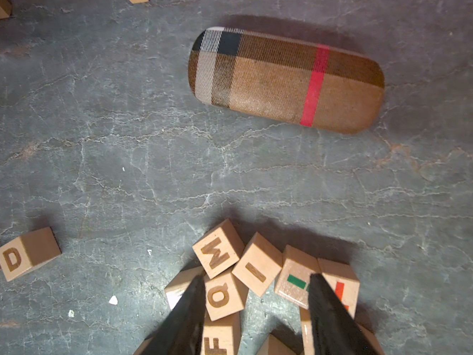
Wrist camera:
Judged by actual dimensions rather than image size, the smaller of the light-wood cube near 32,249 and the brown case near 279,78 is the light-wood cube.
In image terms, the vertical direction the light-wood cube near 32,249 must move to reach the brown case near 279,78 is up.
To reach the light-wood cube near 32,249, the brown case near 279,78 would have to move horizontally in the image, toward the left.
